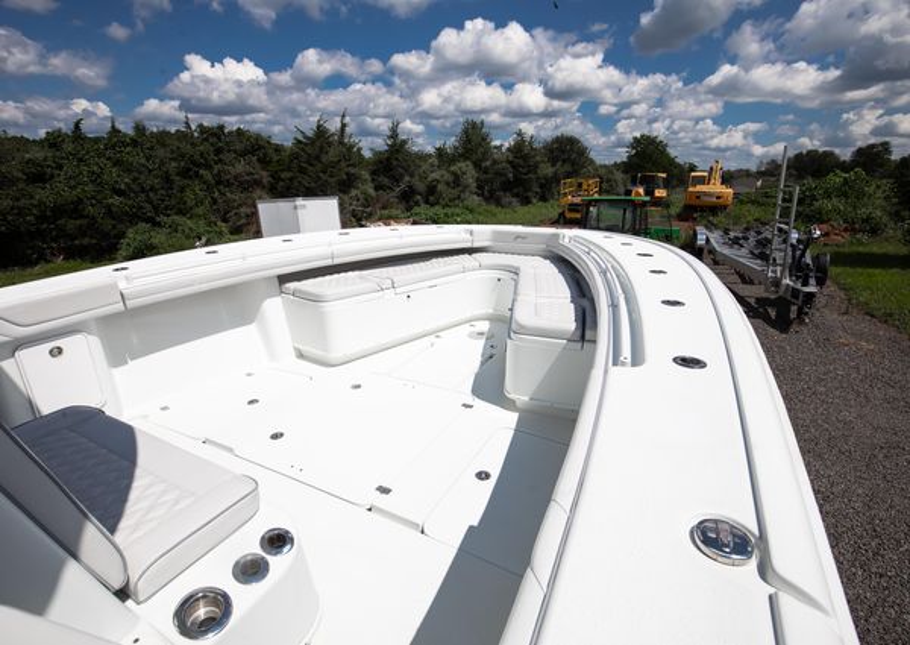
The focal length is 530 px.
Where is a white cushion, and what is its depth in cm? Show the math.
Pixel: (138, 495)
Edge pixels: (17, 428), (220, 541)
Size in pixels = sqrt((220 - 17)^2 + (541 - 428)^2) = 232 px
Real size ≈ 70.0 cm
Distance from the camera = focal length * real size / size in pixels = 530 * 70.0 / 232 = 159.9 cm
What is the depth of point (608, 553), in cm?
116.8
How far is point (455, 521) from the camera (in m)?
1.944
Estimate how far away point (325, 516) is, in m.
1.994
